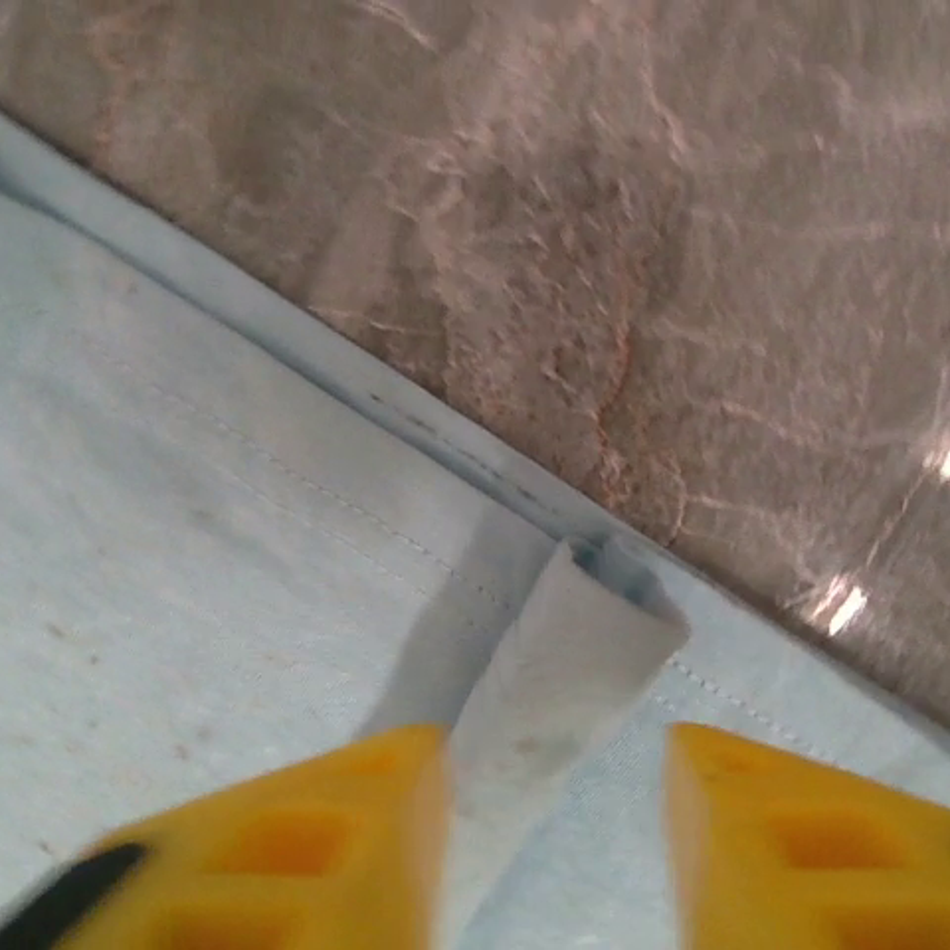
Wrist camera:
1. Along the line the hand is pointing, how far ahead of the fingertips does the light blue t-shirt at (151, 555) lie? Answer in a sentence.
Measured along the approach axis, the fingertips are short of the light blue t-shirt at (151, 555) by 1.5 in.
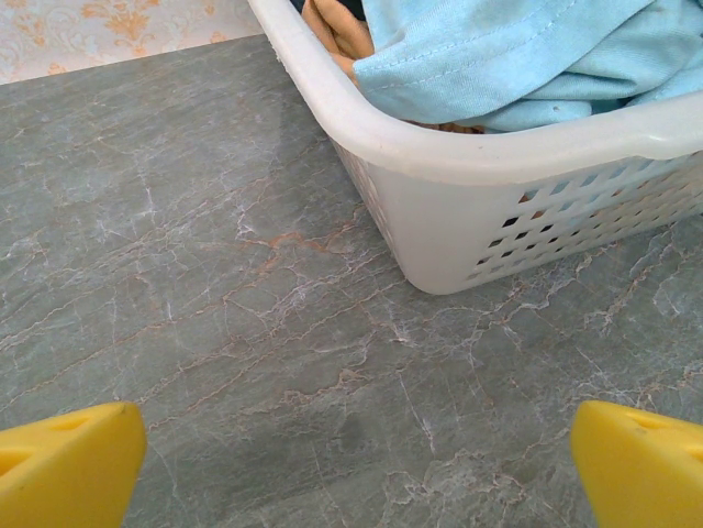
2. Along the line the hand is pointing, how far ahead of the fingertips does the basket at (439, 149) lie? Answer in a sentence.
Measured along the approach axis, the fingertips are short of the basket at (439, 149) by 0.8 in.
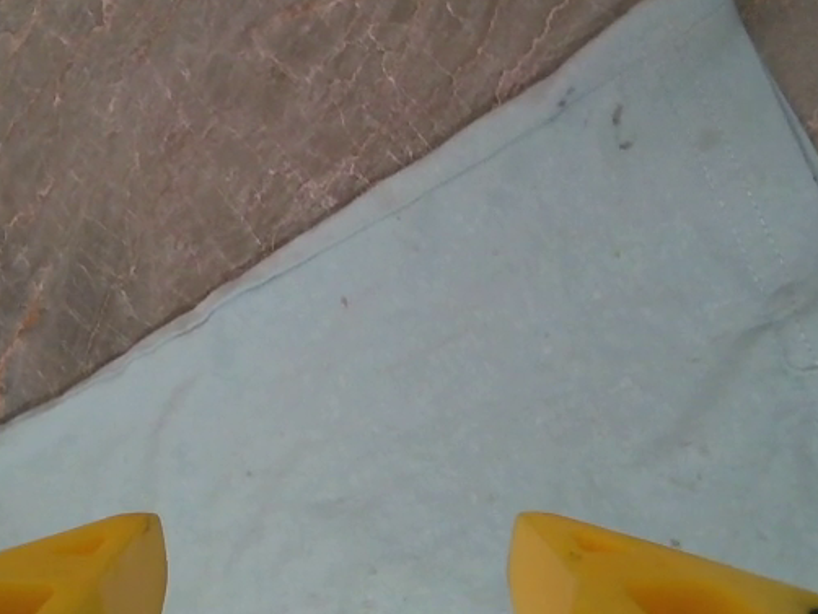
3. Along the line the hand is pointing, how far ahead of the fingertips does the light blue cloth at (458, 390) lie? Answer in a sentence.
Measured along the approach axis, the fingertips are short of the light blue cloth at (458, 390) by 4.2 in.
